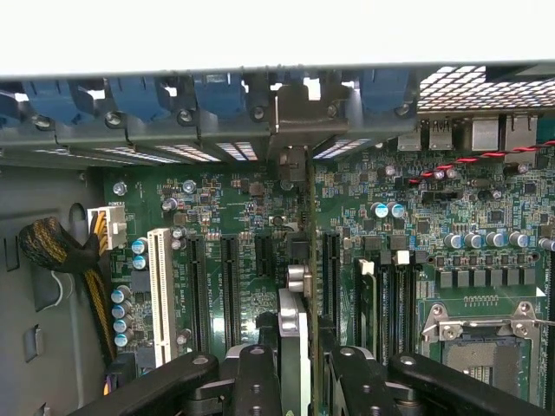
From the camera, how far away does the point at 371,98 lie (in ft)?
0.288

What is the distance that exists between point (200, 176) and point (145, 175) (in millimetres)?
34

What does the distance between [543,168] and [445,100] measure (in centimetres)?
10.9

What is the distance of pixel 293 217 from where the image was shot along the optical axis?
0.689 feet

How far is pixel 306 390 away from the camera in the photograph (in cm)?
13.2

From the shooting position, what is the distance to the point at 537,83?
128 millimetres

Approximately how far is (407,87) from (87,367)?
218mm

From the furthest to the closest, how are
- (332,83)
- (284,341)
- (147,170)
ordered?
(147,170)
(284,341)
(332,83)

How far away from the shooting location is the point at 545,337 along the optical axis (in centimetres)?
21.9

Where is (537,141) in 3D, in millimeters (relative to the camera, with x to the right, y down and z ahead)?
(157, -42, 203)

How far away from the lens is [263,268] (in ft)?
0.681

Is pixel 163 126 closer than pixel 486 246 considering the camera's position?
Yes

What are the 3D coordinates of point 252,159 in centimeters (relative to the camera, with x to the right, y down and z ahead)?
(-1.3, -2.9, 18.8)

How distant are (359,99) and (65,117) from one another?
0.079 metres

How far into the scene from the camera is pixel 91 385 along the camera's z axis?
199mm

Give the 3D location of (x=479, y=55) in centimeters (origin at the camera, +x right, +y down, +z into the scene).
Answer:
(3.4, -2.6, 5.7)

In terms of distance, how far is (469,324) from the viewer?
212mm

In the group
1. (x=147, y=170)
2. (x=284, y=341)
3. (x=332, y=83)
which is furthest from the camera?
(x=147, y=170)

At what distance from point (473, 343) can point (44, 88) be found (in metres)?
0.253

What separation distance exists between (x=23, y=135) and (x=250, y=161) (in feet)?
0.407

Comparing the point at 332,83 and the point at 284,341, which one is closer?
the point at 332,83

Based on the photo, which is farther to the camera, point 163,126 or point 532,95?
point 532,95

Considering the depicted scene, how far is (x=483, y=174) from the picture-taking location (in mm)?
210
